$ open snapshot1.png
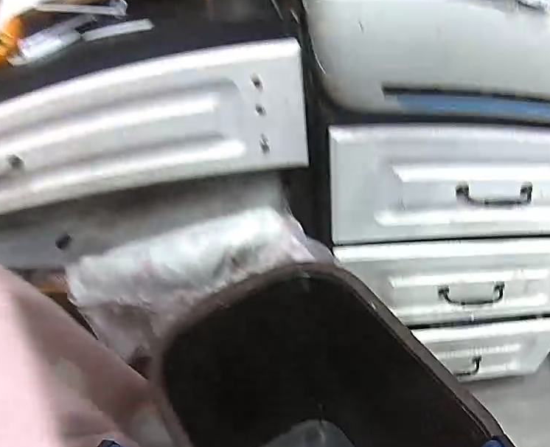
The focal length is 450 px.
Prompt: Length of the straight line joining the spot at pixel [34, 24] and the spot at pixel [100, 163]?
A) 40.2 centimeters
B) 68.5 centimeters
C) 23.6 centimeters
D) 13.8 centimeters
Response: C

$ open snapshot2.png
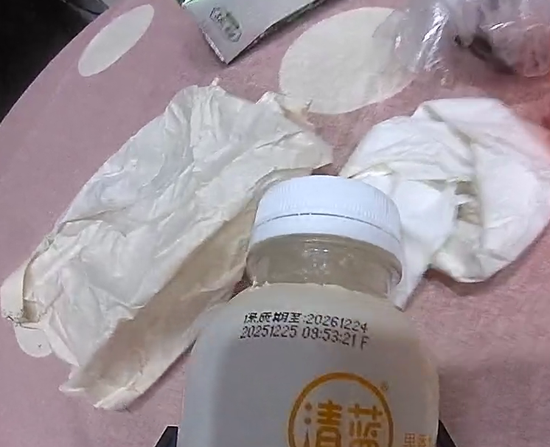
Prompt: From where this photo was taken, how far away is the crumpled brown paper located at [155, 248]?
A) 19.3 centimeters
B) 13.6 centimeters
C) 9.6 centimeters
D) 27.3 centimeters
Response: B

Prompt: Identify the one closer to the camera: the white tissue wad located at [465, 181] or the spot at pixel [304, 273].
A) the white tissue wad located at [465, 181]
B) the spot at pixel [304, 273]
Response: B

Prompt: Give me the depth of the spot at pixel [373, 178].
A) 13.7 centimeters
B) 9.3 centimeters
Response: A

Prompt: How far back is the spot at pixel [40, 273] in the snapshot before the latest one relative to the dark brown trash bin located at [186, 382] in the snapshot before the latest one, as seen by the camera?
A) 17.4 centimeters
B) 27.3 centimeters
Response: B

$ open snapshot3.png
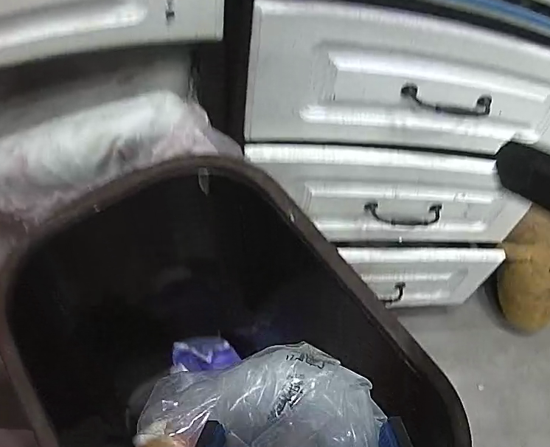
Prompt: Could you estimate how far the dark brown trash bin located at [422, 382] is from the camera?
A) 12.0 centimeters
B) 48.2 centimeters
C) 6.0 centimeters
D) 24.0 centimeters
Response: D

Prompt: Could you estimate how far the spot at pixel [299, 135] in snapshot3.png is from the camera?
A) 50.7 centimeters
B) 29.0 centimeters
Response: A

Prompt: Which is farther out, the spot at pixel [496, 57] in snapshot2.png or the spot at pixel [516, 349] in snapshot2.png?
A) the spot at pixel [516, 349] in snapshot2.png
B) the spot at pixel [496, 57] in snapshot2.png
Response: B

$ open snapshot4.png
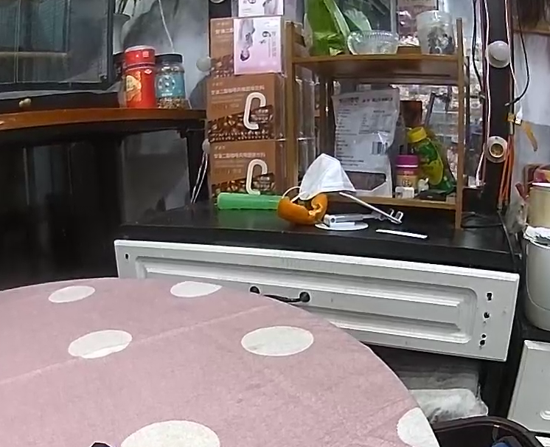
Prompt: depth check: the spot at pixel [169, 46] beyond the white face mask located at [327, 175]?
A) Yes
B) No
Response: A

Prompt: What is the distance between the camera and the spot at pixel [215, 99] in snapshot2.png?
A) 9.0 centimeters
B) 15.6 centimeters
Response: B

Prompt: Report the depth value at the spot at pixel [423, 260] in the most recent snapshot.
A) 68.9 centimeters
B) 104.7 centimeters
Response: A

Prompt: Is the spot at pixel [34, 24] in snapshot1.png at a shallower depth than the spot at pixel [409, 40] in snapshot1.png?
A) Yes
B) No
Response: B

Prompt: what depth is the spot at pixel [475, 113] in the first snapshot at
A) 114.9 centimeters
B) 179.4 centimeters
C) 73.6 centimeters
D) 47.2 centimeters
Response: D

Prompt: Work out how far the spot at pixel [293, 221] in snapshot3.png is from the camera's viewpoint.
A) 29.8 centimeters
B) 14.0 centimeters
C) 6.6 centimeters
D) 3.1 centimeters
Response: A

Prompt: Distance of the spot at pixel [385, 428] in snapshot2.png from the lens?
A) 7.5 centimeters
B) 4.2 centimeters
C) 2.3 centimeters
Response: A

